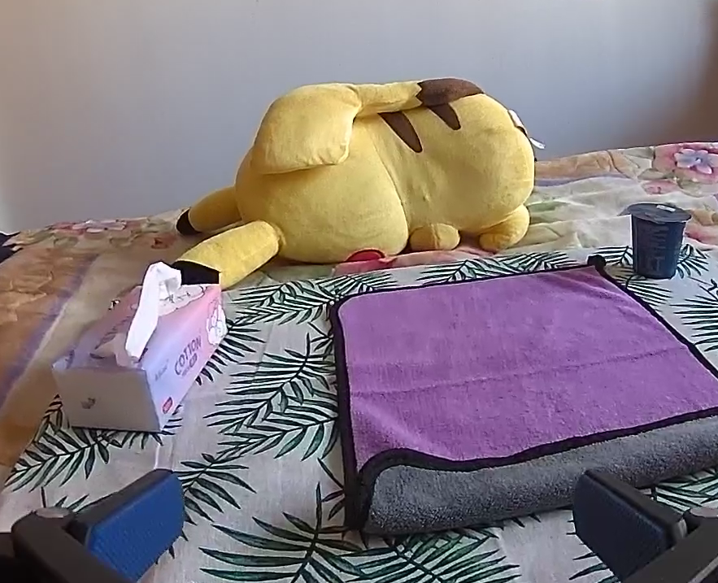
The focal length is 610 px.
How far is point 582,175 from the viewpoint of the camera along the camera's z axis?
3.163 ft

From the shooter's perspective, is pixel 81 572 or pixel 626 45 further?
pixel 626 45

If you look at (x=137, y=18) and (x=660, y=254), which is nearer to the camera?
(x=660, y=254)

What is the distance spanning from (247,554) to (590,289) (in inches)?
15.55

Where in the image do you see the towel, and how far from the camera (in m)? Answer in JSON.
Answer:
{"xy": [508, 356], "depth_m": 0.444}

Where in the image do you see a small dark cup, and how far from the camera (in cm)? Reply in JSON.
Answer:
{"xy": [657, 241], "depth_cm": 54.6}

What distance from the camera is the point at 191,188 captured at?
1.714m

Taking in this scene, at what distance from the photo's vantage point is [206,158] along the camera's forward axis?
1684 mm

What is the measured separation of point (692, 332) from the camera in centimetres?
45.5

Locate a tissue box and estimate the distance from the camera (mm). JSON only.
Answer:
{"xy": [150, 358], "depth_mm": 397}

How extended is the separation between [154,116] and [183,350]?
1376 mm

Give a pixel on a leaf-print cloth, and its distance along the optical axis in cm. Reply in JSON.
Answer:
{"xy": [279, 405], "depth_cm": 42.4}

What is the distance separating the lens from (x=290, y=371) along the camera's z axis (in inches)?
18.47

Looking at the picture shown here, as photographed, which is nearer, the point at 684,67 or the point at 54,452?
the point at 54,452

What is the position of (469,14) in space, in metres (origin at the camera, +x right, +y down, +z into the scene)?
(0.300, -0.780, 1.551)

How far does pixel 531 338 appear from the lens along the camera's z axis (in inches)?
18.29

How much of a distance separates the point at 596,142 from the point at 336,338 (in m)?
1.496

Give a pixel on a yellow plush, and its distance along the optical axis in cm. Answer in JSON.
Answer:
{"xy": [387, 178], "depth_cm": 71.2}

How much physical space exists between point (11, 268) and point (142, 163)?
1.006 m

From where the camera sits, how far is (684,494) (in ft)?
0.943

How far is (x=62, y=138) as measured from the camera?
5.310ft

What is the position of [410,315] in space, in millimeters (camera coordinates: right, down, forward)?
(45, 21, 531)
